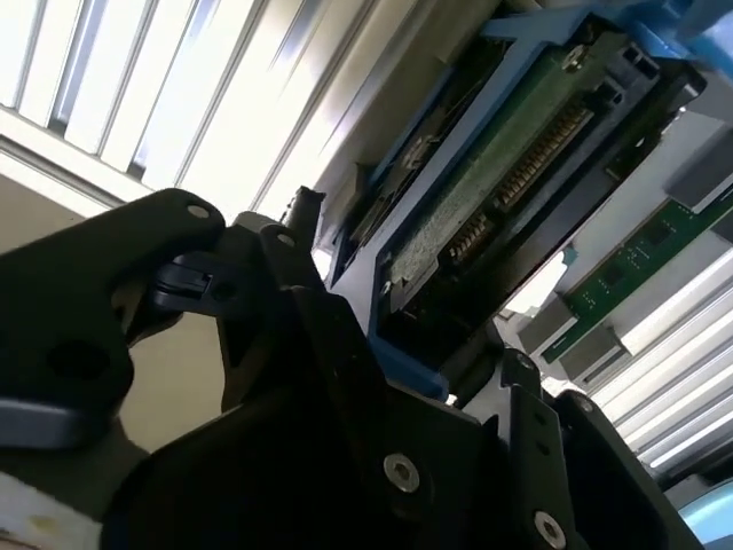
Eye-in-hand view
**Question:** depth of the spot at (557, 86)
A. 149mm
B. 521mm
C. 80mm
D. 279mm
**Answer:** C. 80mm

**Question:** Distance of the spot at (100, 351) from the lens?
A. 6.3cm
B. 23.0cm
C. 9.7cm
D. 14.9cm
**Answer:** A. 6.3cm

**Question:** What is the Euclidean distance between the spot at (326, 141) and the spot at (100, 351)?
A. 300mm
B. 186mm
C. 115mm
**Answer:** B. 186mm

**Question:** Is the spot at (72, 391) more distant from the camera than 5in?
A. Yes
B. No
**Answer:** B. No

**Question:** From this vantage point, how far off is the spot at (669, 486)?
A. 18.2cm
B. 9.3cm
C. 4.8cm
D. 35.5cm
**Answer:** D. 35.5cm

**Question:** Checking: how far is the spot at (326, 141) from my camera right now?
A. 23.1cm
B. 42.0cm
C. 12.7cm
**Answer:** A. 23.1cm

